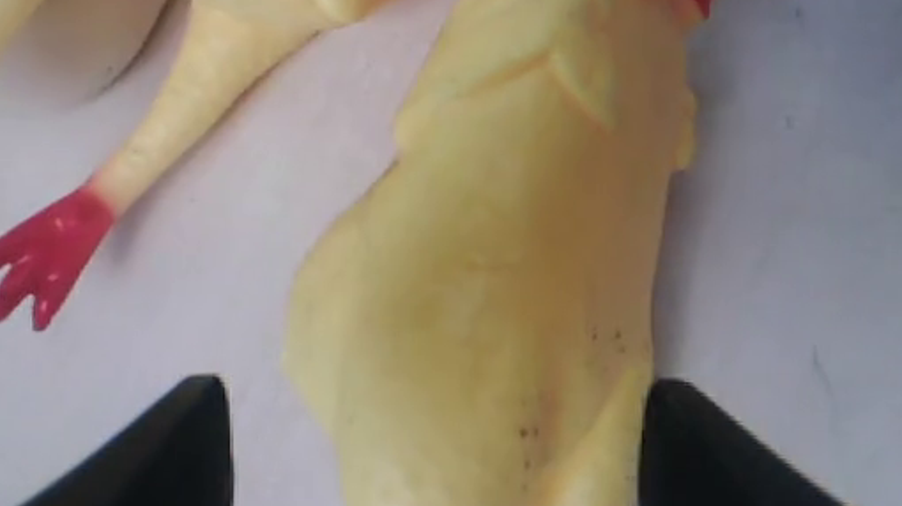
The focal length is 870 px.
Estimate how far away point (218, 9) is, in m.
0.226
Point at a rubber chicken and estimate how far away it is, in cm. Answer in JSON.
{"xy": [469, 351], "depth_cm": 14.6}
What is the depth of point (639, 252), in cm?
18.0
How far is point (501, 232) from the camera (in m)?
0.150
